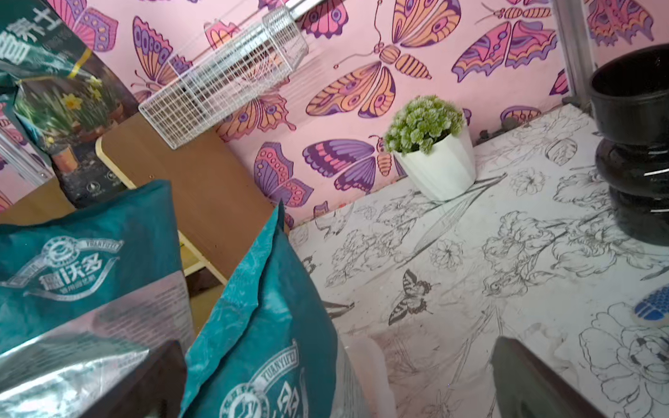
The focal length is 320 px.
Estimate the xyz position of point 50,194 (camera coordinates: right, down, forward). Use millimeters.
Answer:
(-560, -30, 640)

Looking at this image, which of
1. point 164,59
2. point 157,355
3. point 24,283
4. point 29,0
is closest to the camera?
point 157,355

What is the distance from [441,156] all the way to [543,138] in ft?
0.690

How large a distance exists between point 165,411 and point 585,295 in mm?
423

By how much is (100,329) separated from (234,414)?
152 mm

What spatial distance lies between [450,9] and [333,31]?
0.219 metres

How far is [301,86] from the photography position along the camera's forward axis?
65.2 centimetres

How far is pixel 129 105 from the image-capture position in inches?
19.79

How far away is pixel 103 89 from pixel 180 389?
1.718 feet

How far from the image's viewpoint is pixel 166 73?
66.4 centimetres

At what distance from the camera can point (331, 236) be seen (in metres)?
0.712

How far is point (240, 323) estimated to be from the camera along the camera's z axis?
0.194 metres

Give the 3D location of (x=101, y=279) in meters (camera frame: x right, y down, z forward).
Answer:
(-0.180, 0.049, 0.257)

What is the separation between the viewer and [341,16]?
57.2 cm

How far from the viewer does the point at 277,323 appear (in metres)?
0.195

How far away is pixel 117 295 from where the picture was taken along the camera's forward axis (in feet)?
0.855

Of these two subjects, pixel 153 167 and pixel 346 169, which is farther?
pixel 346 169

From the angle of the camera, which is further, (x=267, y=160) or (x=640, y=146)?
(x=267, y=160)

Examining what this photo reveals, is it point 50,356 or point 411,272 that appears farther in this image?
point 411,272

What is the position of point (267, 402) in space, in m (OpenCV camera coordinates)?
(-0.033, 0.090, 0.171)

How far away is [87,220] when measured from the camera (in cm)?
26.7

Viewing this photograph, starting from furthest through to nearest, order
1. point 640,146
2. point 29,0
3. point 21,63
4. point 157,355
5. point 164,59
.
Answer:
point 164,59, point 29,0, point 21,63, point 640,146, point 157,355

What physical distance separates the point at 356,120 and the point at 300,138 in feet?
0.435
